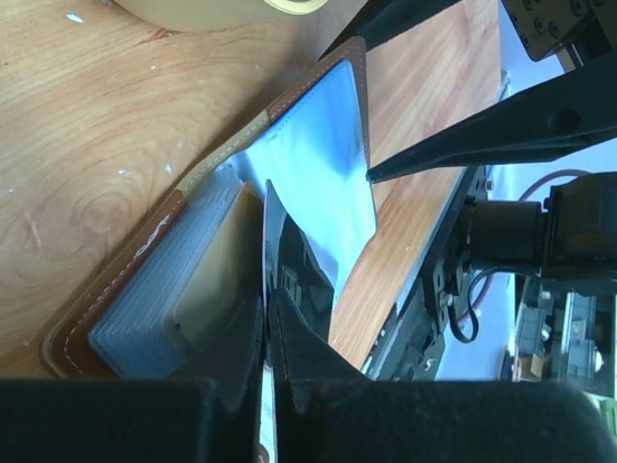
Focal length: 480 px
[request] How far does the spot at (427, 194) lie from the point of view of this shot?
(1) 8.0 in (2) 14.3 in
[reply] (2)
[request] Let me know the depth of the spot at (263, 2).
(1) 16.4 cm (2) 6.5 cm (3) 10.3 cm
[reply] (3)
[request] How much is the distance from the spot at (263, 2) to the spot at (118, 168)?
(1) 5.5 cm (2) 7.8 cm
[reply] (1)
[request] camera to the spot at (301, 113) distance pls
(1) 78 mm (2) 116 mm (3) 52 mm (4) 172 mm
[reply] (4)
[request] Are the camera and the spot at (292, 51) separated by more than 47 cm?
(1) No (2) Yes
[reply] (1)
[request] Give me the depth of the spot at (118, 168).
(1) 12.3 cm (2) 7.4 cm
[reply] (1)
